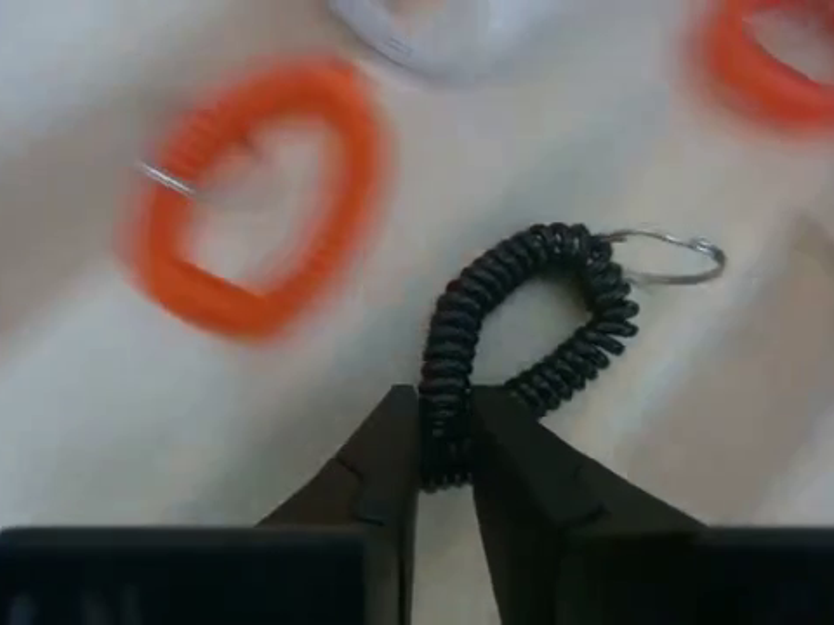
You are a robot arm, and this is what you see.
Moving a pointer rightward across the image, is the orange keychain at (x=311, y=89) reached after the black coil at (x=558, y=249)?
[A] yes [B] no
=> B
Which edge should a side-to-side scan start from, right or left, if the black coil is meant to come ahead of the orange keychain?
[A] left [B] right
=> B
